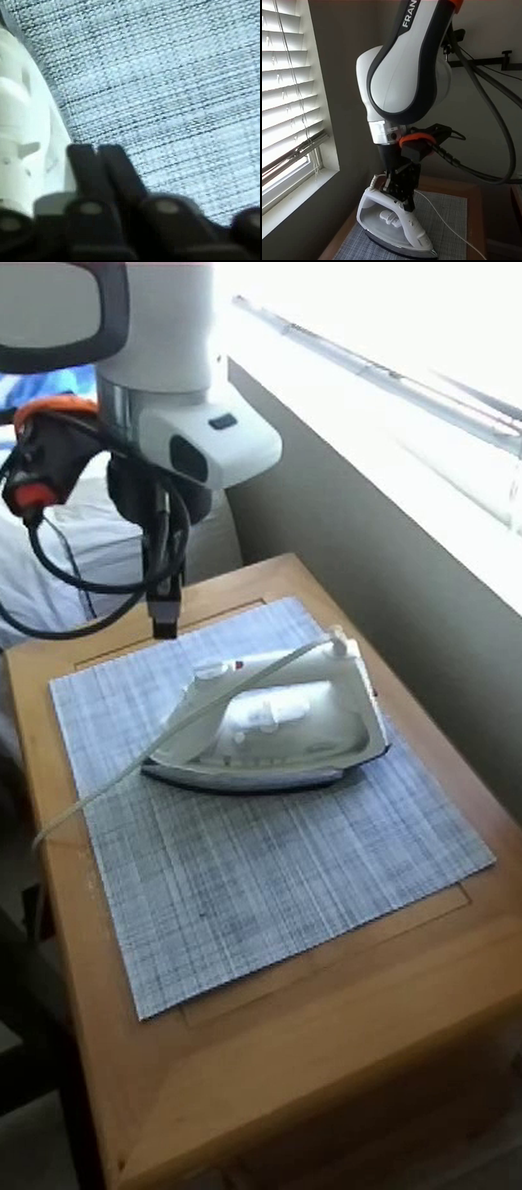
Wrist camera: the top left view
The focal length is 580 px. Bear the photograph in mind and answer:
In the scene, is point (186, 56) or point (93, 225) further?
point (186, 56)

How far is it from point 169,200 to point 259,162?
0.777 feet

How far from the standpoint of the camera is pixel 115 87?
33.6 centimetres

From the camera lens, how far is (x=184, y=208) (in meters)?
0.134

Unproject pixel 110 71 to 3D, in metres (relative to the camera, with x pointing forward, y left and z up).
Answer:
(0.333, 0.011, 0.033)

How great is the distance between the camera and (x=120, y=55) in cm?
33.3

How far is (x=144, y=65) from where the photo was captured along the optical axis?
0.337 m

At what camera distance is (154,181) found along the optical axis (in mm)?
351

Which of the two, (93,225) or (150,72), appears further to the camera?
(150,72)

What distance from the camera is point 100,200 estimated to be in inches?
5.23

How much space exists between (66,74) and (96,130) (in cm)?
3.6

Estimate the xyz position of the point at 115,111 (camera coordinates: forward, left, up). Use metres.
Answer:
(0.338, 0.008, 0.011)

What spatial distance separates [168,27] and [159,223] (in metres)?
0.224

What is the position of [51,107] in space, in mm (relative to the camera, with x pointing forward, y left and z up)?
(291, 39, 11)

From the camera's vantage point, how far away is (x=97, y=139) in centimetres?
33.8

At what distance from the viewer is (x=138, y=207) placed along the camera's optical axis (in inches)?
5.29

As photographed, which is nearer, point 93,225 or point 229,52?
point 93,225

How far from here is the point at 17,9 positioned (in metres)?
0.314

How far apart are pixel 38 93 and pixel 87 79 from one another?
59mm

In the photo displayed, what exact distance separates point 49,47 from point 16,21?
2.5 cm

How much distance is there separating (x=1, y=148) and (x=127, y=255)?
13.8cm
